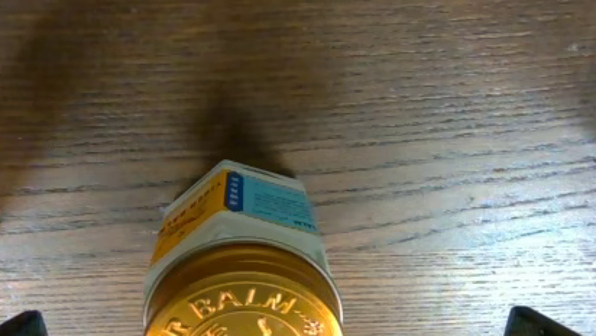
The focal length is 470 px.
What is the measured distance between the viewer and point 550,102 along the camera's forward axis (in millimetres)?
130

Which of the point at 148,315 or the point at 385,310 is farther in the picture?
the point at 385,310

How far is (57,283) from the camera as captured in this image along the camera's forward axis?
137 mm

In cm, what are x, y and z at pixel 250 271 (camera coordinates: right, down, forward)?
(-0.8, 1.8, 8.2)

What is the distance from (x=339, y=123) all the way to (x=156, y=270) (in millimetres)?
61

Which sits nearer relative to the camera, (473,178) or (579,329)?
(473,178)

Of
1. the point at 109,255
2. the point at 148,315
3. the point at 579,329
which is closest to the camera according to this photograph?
the point at 148,315

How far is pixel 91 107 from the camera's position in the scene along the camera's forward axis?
118 millimetres

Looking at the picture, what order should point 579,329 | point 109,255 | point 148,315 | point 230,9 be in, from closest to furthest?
point 148,315 → point 230,9 → point 109,255 → point 579,329

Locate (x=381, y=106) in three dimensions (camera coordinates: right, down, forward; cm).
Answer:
(2.2, -1.6, 12.6)

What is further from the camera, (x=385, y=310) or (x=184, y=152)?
(x=385, y=310)

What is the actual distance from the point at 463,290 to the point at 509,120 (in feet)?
0.186

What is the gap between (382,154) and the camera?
5.17 inches

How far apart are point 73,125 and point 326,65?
2.65 inches

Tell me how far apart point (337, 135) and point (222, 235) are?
2.01 inches

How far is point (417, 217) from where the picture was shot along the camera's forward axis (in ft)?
0.461

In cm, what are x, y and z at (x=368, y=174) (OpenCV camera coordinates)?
(2.0, 0.2, 13.3)

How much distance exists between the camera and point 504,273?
0.151 m

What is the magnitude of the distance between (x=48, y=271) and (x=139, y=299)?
0.091 ft

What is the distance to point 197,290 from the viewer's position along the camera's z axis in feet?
0.266

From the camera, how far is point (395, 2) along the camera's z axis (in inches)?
4.58

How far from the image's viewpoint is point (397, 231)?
142 mm

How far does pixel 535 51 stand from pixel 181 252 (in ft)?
0.337
